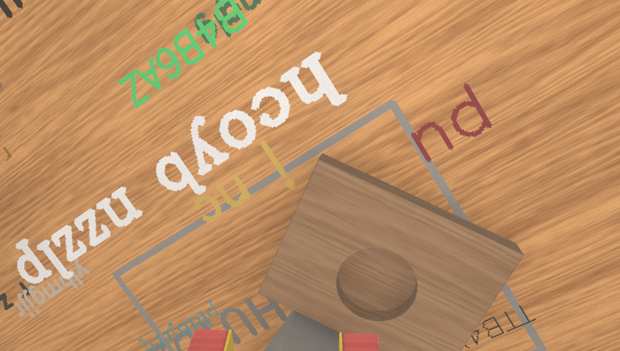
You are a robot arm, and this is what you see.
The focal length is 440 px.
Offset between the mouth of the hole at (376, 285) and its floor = 8 mm
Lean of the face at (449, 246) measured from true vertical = 90 deg
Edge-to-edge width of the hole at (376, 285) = 35 mm
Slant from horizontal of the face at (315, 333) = 90 deg
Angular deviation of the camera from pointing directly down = 18 deg
